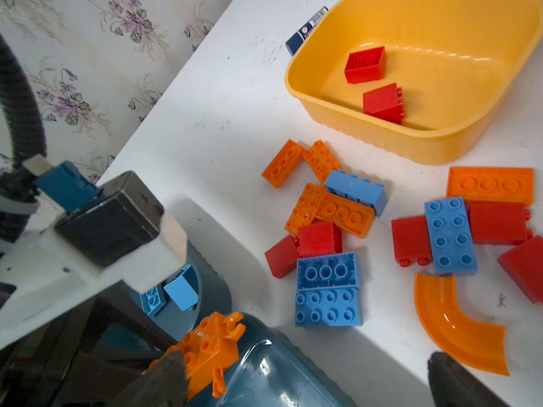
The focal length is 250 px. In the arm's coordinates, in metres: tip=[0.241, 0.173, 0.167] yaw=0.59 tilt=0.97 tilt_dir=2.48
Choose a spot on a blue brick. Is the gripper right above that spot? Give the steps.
Blue brick: at (450, 233)
Spot straight below the gripper: (376, 352)
Error right in the image ≈ 0.078 m
Error up in the image ≈ 0.087 m
Image right, in the arm's axes = (cos(yaw), sin(yaw)) = (cos(0.59), sin(0.59)) = (0.831, 0.556)
Image up, in the arm's axes = (-sin(yaw), cos(yaw)) = (-0.556, 0.831)
Move = error right * image right + error up * image up = 0.078 * (0.831, 0.556) + 0.087 * (-0.556, 0.831) = (0.016, 0.116) m
New position = tip + move = (0.241, 0.173) + (0.016, 0.116) = (0.257, 0.289) m
Length of the move = sqrt(0.016^2 + 0.116^2) = 0.117 m
Lined up (within 0.02 m)? 0.117 >= 0.02, so no
